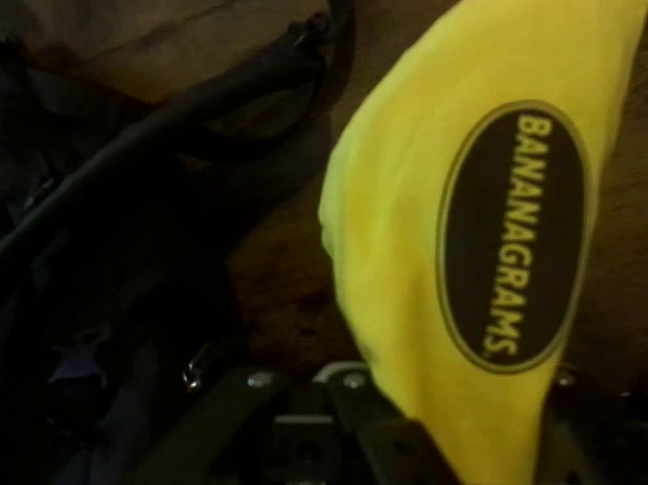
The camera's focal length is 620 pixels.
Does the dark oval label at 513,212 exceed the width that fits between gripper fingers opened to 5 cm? no
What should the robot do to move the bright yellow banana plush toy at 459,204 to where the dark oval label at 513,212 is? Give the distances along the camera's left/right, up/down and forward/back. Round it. right: 1 cm; down: 0 cm; back: 0 cm
